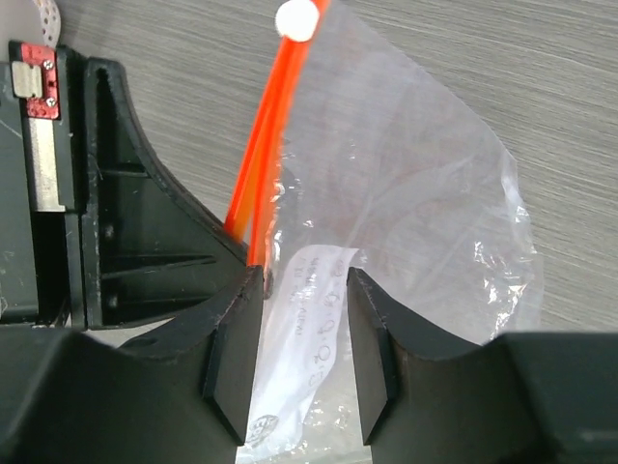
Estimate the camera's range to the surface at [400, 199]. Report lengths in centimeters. 35.0cm
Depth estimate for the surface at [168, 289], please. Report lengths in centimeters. 16.5cm
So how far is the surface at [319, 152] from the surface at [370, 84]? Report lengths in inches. 3.2in
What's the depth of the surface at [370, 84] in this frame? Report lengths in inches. 14.3in
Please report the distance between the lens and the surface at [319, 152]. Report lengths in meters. 0.366m
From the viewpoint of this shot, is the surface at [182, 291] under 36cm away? Yes
